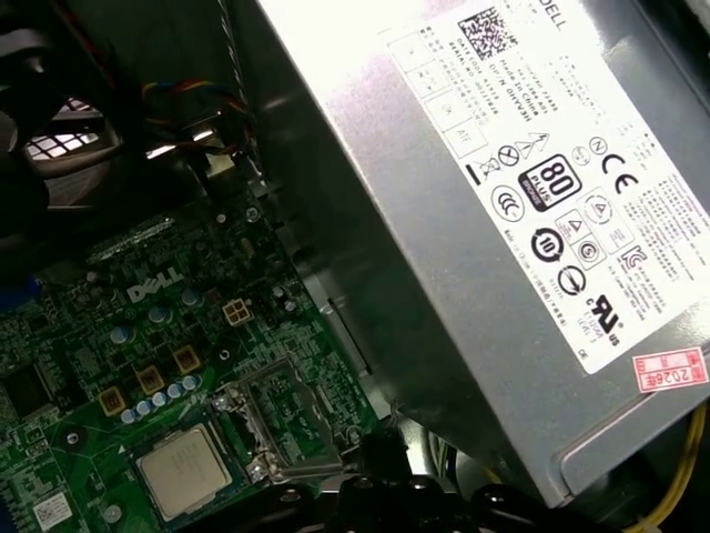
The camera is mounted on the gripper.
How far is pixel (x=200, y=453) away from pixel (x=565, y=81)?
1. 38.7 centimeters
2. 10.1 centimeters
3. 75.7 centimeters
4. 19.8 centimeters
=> 4
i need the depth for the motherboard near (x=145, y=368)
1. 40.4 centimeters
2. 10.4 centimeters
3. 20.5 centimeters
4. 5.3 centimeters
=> 3
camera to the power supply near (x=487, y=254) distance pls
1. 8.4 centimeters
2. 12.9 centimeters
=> 1
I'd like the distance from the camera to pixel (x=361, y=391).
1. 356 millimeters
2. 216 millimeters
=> 2
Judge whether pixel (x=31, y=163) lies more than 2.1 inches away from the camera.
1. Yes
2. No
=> 1
